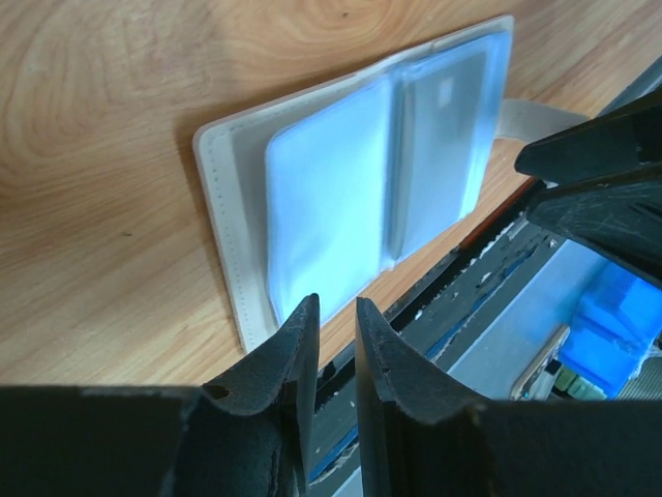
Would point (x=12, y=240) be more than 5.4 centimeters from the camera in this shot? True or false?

True.

